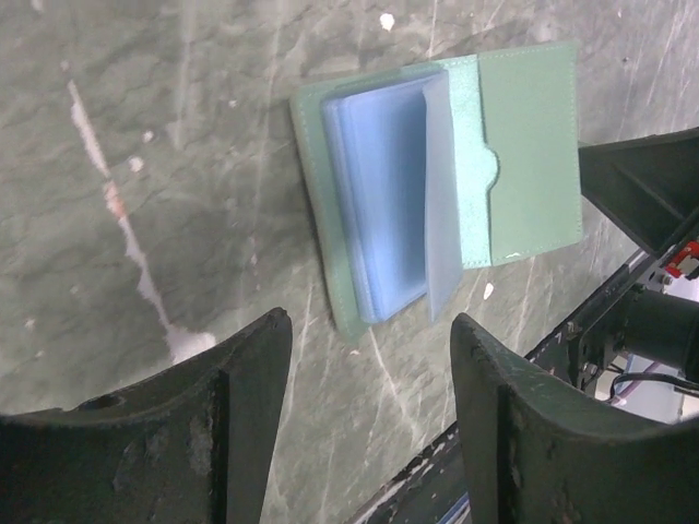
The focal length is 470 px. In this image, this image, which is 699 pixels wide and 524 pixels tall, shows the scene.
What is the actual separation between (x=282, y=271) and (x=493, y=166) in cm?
11.4

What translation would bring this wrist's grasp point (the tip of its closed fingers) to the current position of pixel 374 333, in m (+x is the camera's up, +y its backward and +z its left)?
(-0.015, -0.073, -0.005)

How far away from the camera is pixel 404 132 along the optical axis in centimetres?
19.0

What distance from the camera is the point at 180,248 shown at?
157mm

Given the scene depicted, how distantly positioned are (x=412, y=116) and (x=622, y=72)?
0.783 feet

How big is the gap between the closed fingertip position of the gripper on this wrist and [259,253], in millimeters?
52

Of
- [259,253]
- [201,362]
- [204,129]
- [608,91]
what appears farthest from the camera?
[608,91]

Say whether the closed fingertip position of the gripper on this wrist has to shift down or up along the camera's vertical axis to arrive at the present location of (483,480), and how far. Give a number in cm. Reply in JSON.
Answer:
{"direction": "down", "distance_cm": 2.6}

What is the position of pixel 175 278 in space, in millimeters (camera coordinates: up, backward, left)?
(-6, -158, 56)

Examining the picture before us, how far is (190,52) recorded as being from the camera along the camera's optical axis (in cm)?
14.5

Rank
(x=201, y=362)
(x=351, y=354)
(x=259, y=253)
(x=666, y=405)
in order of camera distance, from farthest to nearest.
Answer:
1. (x=666, y=405)
2. (x=351, y=354)
3. (x=259, y=253)
4. (x=201, y=362)

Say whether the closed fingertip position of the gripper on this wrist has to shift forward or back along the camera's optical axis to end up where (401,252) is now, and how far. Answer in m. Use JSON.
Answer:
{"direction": "forward", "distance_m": 0.059}

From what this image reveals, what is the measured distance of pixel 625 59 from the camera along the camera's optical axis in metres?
0.330

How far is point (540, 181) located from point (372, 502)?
19.0 centimetres

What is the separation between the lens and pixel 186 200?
154 mm

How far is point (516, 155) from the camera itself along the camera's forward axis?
0.223 meters

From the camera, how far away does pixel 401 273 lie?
211 millimetres

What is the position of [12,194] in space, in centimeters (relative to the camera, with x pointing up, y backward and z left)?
(1.7, -12.7, 8.5)

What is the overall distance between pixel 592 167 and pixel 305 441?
0.683 ft

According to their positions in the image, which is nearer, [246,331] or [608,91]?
[246,331]

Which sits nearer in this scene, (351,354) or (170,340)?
(170,340)

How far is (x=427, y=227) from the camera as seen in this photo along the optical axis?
0.655ft

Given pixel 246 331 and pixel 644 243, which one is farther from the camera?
pixel 644 243

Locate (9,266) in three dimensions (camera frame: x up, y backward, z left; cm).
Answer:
(-0.1, -13.0, 8.8)

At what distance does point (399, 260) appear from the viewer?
209mm

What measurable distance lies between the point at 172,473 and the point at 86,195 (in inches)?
3.79
